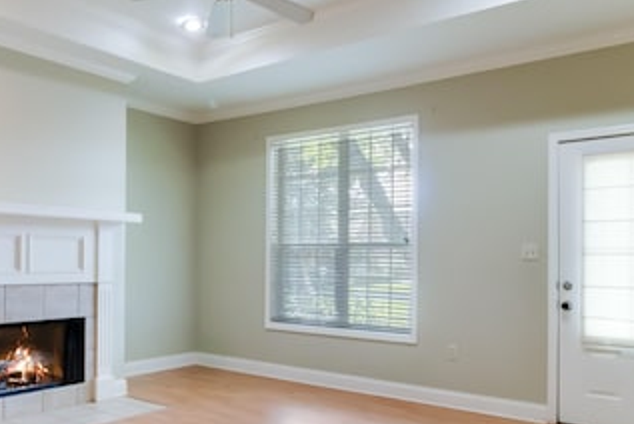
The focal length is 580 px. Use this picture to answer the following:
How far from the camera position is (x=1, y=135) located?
4.11 meters

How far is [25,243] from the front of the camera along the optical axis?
4.13m

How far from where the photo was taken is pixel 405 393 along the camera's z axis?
5062 mm

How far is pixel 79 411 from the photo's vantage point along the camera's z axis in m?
4.25

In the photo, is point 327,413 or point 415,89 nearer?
point 327,413

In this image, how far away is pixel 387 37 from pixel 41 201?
287cm

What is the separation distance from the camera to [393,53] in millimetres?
4729

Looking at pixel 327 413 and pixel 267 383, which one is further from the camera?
pixel 267 383

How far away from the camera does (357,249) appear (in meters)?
5.52

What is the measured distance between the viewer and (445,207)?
5.05 meters

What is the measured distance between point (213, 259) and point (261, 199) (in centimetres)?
92

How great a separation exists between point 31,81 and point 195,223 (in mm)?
2592

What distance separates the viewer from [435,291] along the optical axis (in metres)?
5.02

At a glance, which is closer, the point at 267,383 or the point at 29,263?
the point at 29,263

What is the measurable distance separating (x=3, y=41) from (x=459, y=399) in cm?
447

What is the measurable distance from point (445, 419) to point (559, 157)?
6.99ft

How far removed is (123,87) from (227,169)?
5.30 feet

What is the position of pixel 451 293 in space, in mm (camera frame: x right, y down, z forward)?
(1077, 686, 4944)

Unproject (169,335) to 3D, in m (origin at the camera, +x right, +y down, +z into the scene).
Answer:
(-1.62, 1.35, 6.12)

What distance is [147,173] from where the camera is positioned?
19.7 feet

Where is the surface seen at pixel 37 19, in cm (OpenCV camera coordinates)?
(-200, -136, 406)
